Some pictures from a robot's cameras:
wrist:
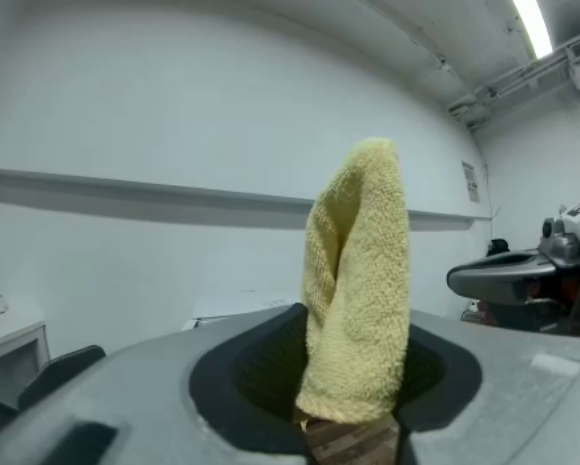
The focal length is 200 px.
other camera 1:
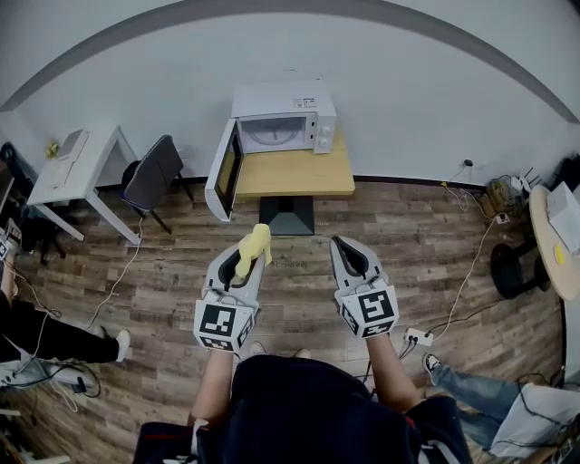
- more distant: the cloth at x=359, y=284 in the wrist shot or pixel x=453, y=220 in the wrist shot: Pixel x=453, y=220 in the wrist shot.
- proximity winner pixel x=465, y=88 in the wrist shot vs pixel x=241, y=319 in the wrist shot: Pixel x=241, y=319 in the wrist shot.
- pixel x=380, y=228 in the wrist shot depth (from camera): 0.08 m.
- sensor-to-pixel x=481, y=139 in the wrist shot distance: 2.15 m.
